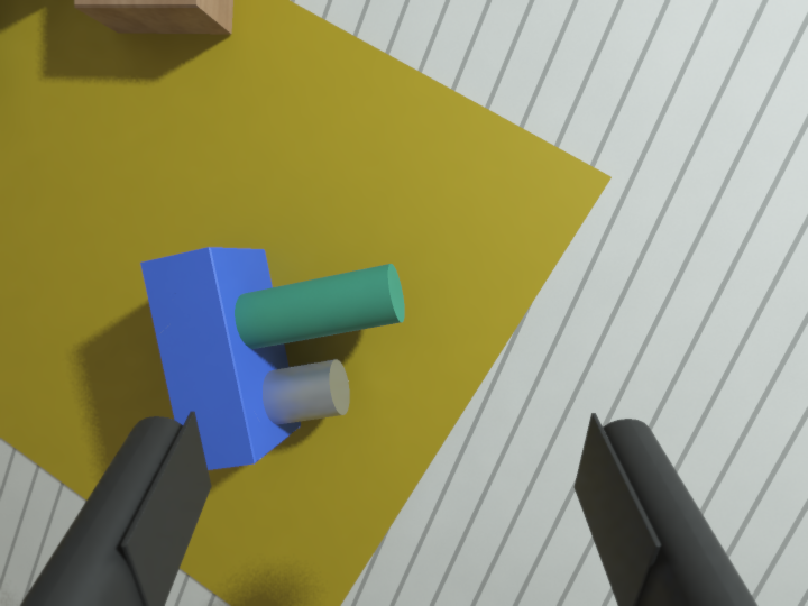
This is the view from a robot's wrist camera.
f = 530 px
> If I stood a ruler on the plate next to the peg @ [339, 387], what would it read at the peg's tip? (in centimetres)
2.5 cm
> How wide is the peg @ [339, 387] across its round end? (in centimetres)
2.0 cm
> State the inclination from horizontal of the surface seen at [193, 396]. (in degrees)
0 deg
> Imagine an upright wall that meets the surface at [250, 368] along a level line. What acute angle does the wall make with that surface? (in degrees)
0 deg
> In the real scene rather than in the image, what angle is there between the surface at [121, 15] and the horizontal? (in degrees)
90 deg
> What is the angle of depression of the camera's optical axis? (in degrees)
78 deg
